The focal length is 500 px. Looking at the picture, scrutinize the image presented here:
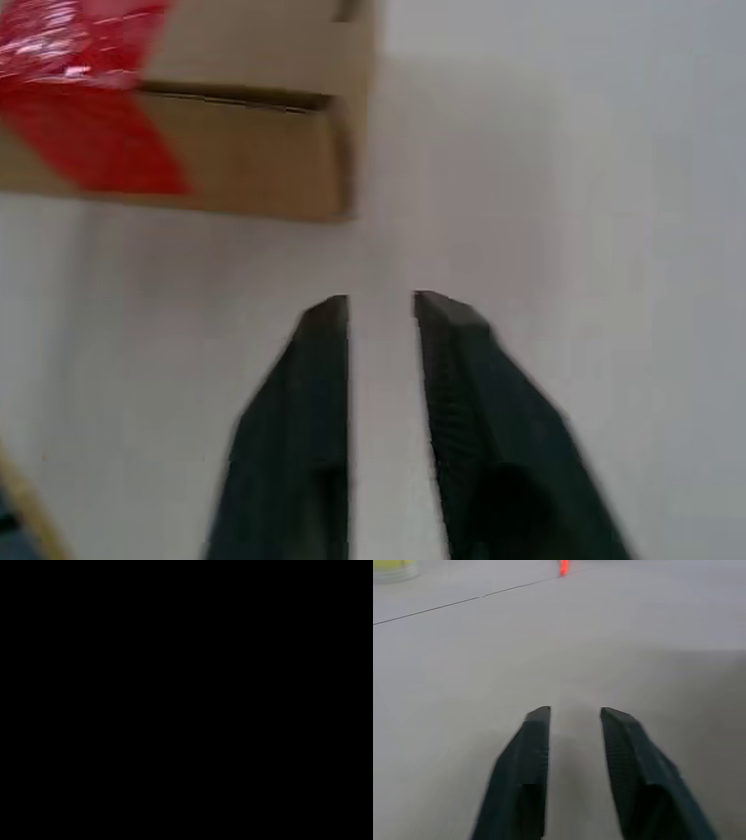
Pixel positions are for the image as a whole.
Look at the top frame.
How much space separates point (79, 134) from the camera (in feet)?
0.45

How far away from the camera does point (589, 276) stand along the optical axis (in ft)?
0.53

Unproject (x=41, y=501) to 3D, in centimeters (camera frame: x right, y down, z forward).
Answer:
(-9.1, 6.1, 13.4)

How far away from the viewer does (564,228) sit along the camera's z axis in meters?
0.17

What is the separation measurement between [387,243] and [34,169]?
11.6 centimetres

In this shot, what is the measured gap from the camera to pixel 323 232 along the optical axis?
0.17m

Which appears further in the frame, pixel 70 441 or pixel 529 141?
pixel 529 141

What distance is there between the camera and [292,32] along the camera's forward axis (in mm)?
126

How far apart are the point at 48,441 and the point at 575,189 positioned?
183 mm

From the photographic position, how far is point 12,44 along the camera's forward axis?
127 mm

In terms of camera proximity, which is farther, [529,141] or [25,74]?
[529,141]

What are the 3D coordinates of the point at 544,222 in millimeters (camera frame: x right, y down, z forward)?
(57, -19, 169)

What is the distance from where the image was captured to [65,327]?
0.15 m

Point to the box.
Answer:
(216, 126)

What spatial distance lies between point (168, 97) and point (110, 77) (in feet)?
0.05

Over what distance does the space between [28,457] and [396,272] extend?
11.9 cm

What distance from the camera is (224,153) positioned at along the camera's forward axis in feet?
0.45
